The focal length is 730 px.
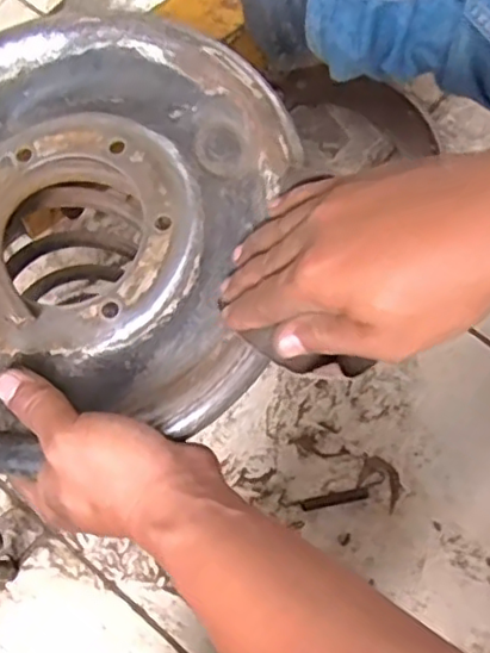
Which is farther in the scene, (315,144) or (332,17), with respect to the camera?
(315,144)

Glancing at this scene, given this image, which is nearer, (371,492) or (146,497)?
(146,497)

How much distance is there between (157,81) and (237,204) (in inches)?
3.61

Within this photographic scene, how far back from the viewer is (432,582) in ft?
2.074

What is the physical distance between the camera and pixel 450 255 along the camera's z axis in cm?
27.6

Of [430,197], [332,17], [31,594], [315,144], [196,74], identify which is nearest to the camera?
[430,197]

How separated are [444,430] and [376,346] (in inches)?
16.15

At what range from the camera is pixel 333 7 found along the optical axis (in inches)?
21.63

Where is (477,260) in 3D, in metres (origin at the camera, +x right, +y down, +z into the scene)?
(0.085, -0.024, 0.274)

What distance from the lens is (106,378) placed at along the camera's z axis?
1.290ft

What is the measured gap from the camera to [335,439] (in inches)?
26.62

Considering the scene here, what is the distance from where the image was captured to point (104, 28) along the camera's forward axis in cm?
43.1

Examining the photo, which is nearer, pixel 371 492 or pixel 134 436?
pixel 134 436

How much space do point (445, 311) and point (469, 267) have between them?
19mm

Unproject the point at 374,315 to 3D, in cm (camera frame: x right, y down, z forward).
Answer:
(5.1, -0.4, 29.0)

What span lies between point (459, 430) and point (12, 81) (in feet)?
1.587

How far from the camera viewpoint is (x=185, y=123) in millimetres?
430

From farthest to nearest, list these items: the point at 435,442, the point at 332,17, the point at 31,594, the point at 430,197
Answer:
1. the point at 435,442
2. the point at 31,594
3. the point at 332,17
4. the point at 430,197

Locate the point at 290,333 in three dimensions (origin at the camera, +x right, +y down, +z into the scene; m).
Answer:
(0.021, 0.003, 0.335)

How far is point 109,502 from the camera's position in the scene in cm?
33.1

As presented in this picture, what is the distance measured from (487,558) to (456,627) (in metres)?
0.066

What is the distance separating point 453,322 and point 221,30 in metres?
0.423

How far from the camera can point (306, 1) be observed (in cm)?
56.2
